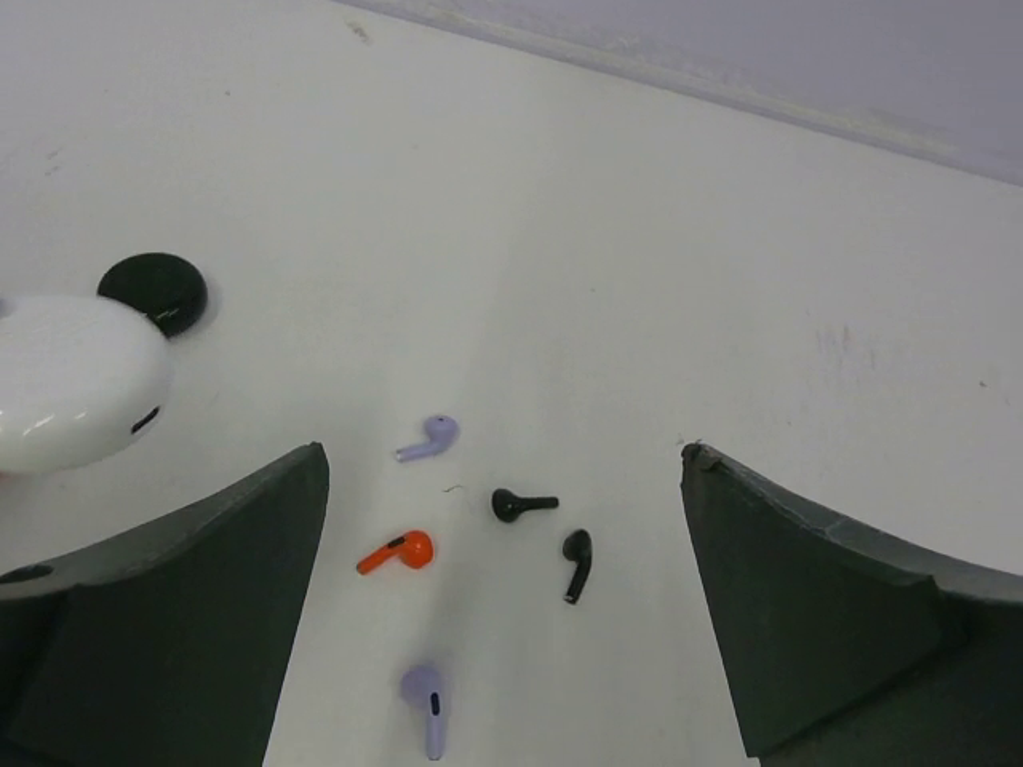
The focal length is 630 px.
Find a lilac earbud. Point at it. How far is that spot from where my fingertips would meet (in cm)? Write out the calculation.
Where the fingertips would meet: pixel (503, 456), depth ≈ 14.9 cm
Lilac earbud: pixel (441, 430), depth ≈ 29.8 cm
Ahead = object depth − fingertip depth = 29.8 − 14.9 = 14.9 cm
Right of the fingertips ≈ -3.1 cm
Down from the fingertips ≈ 0.5 cm
Straight-line distance = √(ahead² + right² + down²) = √(14.9² + (-3.1)² + 0.5²) = 15.2 cm
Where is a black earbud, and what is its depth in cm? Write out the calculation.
Position in the image: (509, 507)
Edge pixels: (491, 505), (558, 505)
Span in pixels = 558 − 491 = 67 px
Physical span ≈ 3.2 cm
Depth = focal length × physical span ÷ span in pixels = 630 × 3.2 ÷ 67 = 30.1 cm
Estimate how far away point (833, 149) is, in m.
0.525
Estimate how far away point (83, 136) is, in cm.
36.9
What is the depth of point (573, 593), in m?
0.275
